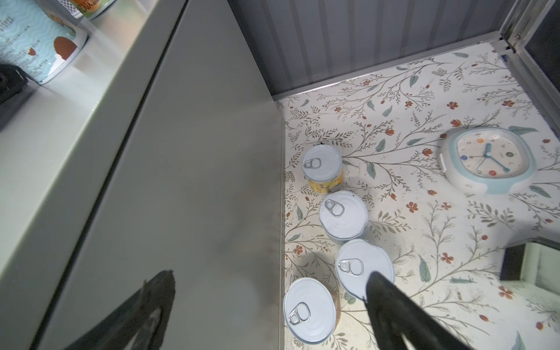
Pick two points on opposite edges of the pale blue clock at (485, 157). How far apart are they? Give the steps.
Physical span ≈ 10.1 cm
Edge pixels: (481, 127), (491, 193)
Apparent span = √((491 − 481)² + (193 − 127)²) = 67 px
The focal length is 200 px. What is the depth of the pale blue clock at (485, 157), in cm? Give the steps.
Distance = focal length × physical span / apparent span = 200 × 10.1 / 67 = 30.1 cm
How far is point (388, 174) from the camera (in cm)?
37.1
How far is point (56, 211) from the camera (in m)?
0.092
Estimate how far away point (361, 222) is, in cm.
30.0
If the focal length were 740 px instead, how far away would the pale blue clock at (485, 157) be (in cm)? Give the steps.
Distance = focal length × physical span / apparent span = 740 × 10.1 / 67 = 111.6 cm
